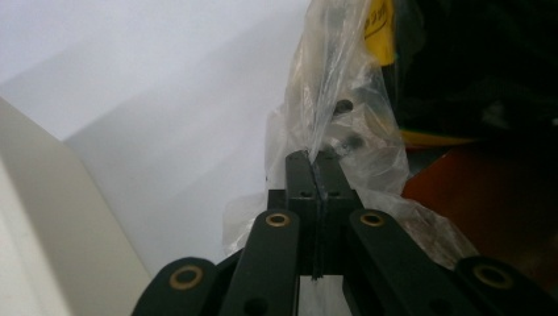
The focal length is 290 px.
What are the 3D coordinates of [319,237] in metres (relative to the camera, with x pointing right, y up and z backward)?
(0.011, -0.023, -0.082)

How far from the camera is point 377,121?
0.121 metres

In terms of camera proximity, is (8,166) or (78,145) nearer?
(8,166)

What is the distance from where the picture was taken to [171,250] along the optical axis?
143 millimetres

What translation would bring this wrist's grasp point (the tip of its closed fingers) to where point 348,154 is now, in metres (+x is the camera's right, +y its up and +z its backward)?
(0.019, 0.003, -0.008)

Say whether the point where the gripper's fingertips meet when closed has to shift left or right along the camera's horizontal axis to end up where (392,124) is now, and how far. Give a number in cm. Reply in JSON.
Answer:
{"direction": "right", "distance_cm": 3.8}

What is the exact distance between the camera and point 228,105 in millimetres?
177

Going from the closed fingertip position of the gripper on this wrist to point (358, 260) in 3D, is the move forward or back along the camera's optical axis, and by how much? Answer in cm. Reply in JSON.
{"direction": "back", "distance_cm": 4.6}

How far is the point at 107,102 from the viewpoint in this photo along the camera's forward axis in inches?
7.17

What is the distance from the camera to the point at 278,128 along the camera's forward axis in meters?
0.160

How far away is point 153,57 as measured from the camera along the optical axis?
19.6 centimetres

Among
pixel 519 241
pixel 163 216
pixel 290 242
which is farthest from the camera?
pixel 163 216

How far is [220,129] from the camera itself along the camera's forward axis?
6.71 inches

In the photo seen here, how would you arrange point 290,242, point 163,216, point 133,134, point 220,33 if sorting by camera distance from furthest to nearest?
point 220,33 > point 133,134 > point 163,216 > point 290,242

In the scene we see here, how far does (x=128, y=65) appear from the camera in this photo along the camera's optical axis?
0.194 metres

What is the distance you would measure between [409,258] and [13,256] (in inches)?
3.51

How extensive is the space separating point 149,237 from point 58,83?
0.426 ft

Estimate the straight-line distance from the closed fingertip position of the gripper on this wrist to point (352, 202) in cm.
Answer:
3.4

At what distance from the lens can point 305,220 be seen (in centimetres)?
8.2

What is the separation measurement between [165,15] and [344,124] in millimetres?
172

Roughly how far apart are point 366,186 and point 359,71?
0.159 feet

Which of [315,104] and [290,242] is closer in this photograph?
[290,242]

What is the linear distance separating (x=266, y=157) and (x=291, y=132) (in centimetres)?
3.5

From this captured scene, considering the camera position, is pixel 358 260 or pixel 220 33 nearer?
pixel 358 260

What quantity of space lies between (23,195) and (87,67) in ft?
0.496

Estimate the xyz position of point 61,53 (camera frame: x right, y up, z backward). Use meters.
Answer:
(-0.156, 0.074, -0.201)

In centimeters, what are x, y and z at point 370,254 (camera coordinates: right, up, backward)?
(1.9, -2.0, -6.0)
